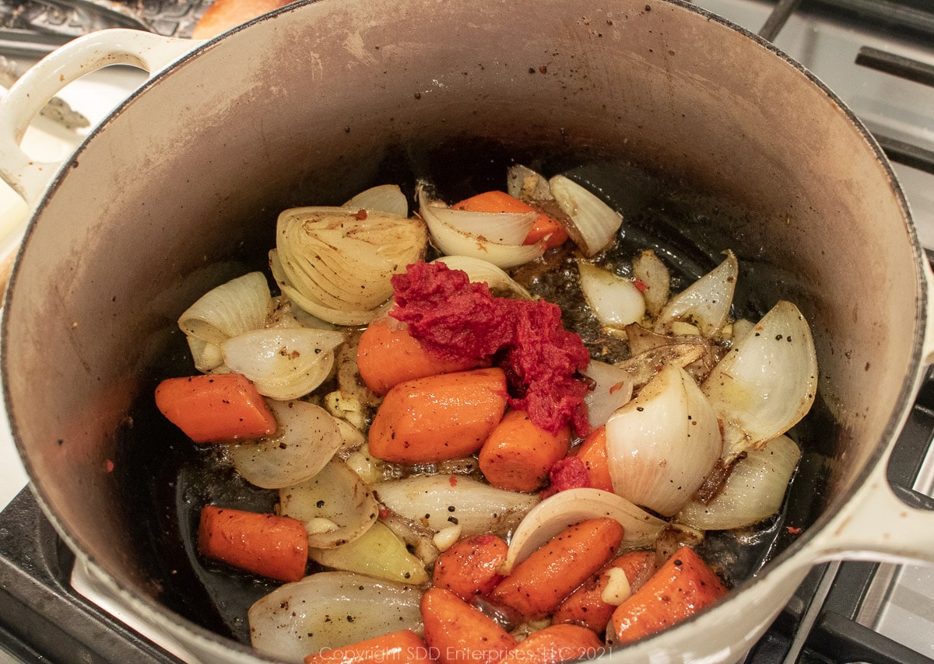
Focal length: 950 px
- How wide is the carrot chunk located at (x=438, y=416) where the fingers would close on it?
[a] 1.5 centimeters
[b] 0.8 centimeters
[c] 4.6 centimeters
[d] 2.6 centimeters
- d
- How long is the carrot chunk located at (x=438, y=416) from one end to the other?
[a] 1.3 centimeters
[b] 4.4 centimeters
[c] 2.4 centimeters
- b
- How far are the carrot chunk located at (x=438, y=416) and the red tomato paste located at (x=498, y=338) from each other?
[a] 0.9 centimeters
[b] 5.8 centimeters
[c] 3.2 centimeters
[d] 1.7 centimeters
- c
